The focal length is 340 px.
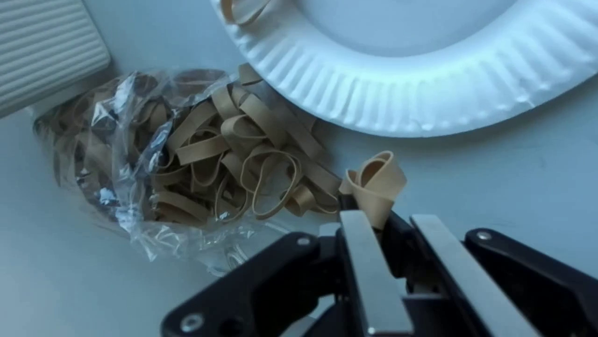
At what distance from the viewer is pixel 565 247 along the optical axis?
0.692ft

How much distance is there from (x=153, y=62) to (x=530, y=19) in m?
0.28

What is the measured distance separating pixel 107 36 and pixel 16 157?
1.088 feet

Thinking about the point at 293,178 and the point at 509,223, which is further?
the point at 293,178

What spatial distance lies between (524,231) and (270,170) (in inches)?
6.99

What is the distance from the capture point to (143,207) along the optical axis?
24.8 cm

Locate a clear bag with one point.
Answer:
[126,154]

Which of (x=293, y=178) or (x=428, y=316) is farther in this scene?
(x=293, y=178)

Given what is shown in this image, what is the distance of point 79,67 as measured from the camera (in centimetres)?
31.0

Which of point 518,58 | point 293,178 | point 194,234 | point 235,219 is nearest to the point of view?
point 518,58

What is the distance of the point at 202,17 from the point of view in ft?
0.83

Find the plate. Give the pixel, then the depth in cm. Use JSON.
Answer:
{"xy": [364, 98], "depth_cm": 20.4}

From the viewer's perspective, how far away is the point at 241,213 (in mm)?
317

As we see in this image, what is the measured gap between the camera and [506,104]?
0.562 ft

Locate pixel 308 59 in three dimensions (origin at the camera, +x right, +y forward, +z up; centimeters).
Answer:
(0.4, 20.9, 6.8)

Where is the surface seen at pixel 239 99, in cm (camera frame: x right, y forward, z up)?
(-4.4, 24.3, 5.0)

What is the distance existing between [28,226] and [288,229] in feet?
1.58

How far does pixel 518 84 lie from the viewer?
0.17 metres

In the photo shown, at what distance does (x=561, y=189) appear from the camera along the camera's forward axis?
193 millimetres
